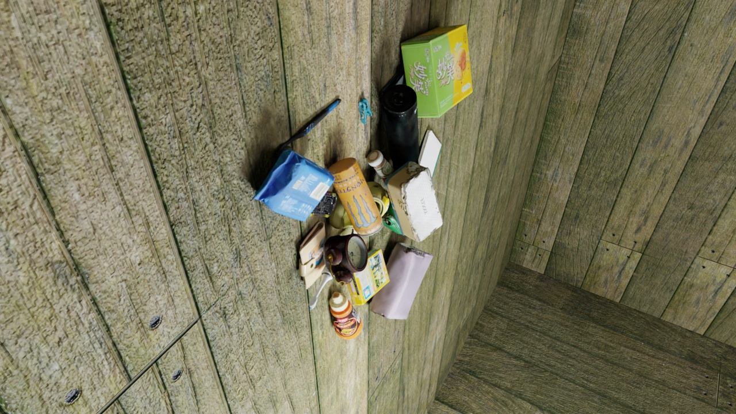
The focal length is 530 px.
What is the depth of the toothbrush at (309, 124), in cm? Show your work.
Edge pixels: (276, 153), (340, 99)
Physical span parallel to the image plane ≈ 13.6 cm
Apparent span = sqrt((340 - 276)^2 + (153 - 99)^2) = 84 px
Distance = focal length * physical span / apparent span = 530 * 13.6 / 84 = 85.8 cm
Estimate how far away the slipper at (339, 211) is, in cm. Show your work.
Edge pixels: (328, 219), (388, 196)
Physical span parallel to the image plane ≈ 13.2 cm
Apparent span = sqrt((388 - 328)^2 + (219 - 196)^2) = 64 px
Distance = focal length * physical span / apparent span = 530 * 13.2 / 64 = 109.3 cm
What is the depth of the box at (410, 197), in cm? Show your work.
Edge pixels: (403, 166), (427, 236)
Physical span parallel to the image plane ≈ 16.1 cm
Apparent span = sqrt((427 - 403)^2 + (236 - 166)^2) = 74 px
Distance = focal length * physical span / apparent span = 530 * 16.1 / 74 = 115.3 cm
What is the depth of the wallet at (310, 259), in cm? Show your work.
Edge pixels: (313, 225), (311, 286)
Physical span parallel to the image plane ≈ 11.6 cm
Apparent span = sqrt((313 - 311)^2 + (286 - 225)^2) = 61 px
Distance = focal length * physical span / apparent span = 530 * 11.6 / 61 = 100.8 cm
